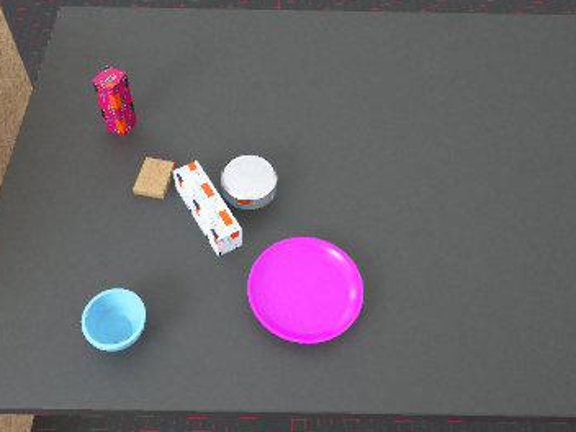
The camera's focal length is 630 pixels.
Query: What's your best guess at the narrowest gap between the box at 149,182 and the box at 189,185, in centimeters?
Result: 1.3 cm
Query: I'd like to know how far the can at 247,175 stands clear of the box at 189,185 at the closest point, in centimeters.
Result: 1.6 cm
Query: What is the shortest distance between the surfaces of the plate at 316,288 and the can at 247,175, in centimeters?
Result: 7.1 cm
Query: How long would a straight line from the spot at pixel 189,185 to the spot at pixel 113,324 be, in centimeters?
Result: 22.0 cm
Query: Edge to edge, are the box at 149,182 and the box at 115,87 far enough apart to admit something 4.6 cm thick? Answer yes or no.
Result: yes
